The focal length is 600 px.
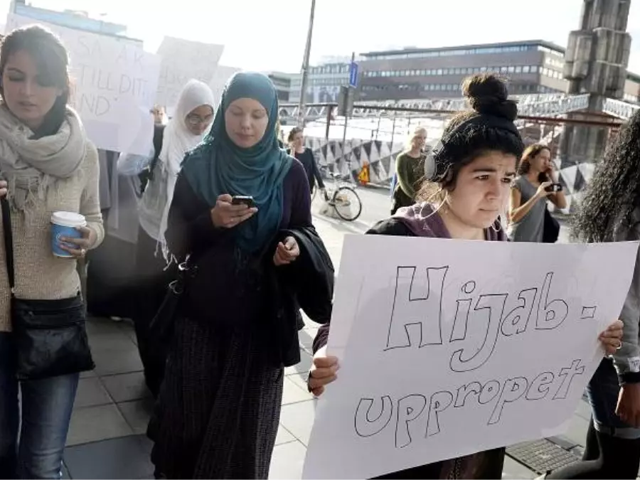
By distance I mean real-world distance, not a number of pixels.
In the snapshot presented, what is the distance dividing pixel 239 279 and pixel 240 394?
453 mm

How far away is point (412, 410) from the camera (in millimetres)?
1671

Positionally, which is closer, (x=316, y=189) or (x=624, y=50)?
(x=316, y=189)

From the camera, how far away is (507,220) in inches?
191

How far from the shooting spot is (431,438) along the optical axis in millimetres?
1719

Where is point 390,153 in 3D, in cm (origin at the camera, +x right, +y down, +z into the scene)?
(252, -309, 2168)

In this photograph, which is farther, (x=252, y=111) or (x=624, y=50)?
(x=624, y=50)

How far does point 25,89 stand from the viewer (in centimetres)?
202

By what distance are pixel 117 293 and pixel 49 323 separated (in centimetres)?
279

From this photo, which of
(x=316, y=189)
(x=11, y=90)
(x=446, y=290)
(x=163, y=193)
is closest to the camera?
(x=446, y=290)

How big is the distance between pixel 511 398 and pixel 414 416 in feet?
1.26

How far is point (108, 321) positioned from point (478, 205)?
4084 mm

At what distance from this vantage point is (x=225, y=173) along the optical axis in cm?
227

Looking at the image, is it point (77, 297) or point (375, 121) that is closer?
point (77, 297)

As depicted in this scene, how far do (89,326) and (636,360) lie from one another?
4.03m

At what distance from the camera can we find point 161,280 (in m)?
3.69

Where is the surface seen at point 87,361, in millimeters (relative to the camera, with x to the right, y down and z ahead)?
(-811, 424, 2129)

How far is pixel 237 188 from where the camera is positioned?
225cm

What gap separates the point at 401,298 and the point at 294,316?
0.77m

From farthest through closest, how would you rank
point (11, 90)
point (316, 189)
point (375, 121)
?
point (375, 121)
point (316, 189)
point (11, 90)

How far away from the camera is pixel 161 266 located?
378 centimetres

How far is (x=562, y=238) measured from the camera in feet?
37.2

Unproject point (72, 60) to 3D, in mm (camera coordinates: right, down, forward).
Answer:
(-1587, -1148, 3916)
